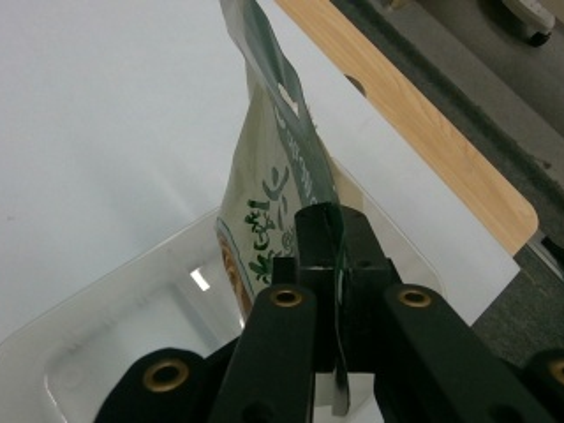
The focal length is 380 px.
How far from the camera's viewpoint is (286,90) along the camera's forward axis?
0.352ft

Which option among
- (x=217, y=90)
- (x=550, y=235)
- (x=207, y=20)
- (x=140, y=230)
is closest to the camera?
(x=140, y=230)

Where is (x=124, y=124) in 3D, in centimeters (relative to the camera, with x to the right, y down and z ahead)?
(-13.6, -7.6, 33.4)

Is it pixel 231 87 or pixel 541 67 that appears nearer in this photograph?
pixel 231 87

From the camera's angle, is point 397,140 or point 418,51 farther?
point 418,51

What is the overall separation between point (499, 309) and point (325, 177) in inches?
45.10

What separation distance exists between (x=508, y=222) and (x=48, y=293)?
0.423 m

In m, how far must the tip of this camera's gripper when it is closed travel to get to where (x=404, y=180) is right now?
0.280

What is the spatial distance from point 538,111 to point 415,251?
147.9cm

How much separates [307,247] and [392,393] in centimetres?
3.4

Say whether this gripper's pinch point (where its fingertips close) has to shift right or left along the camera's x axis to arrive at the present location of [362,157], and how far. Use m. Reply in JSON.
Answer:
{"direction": "right", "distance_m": 0.066}

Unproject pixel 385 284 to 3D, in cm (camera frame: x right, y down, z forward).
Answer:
(2.1, 1.5, 7.7)

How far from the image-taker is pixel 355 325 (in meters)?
0.078

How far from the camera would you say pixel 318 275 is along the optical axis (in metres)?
0.081

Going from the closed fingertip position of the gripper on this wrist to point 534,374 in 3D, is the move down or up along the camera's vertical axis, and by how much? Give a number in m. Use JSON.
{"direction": "down", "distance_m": 0.017}

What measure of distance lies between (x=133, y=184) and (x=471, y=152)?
356 mm

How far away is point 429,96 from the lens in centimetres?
129.8

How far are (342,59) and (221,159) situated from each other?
213mm

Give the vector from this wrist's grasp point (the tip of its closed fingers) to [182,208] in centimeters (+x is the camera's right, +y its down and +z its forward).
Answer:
(-9.3, -0.9, 20.1)

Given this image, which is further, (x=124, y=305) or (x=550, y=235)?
(x=550, y=235)

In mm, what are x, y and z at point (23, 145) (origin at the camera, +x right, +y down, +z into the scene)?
(-206, -53, 310)

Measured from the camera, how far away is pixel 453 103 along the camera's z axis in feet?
4.288

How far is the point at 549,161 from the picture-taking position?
1282mm

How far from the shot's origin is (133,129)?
1.094 feet

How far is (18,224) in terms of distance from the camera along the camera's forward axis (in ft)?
0.932

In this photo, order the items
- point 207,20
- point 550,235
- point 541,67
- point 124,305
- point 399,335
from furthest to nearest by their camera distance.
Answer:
point 541,67, point 550,235, point 207,20, point 124,305, point 399,335

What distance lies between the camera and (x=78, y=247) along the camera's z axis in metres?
0.286
